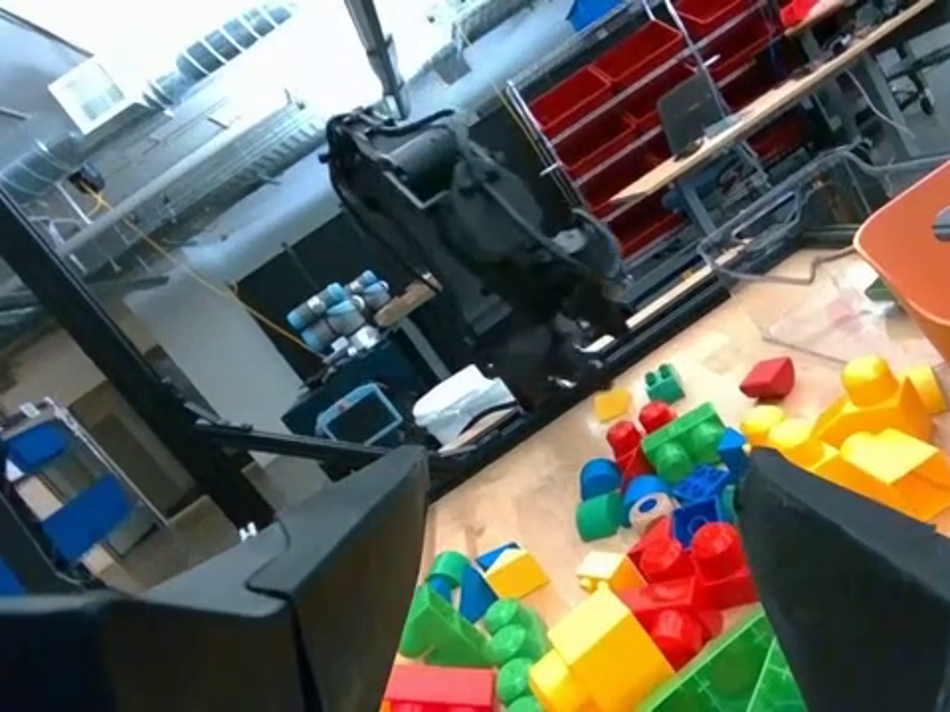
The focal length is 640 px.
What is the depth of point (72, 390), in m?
4.13
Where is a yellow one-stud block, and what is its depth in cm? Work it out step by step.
Location: (600, 641)
Edges: (577, 678), (641, 628)
Apparent span = sqrt((641 - 577)**2 + (678 - 628)**2) = 81 px
True span ~ 3.6 cm
Distance = focal length * true span / apparent span = 640 * 3.6 / 81 = 28.4 cm
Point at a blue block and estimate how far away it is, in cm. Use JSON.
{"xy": [600, 475], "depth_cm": 51.4}
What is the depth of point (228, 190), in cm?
433.0
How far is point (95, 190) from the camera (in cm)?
373.5
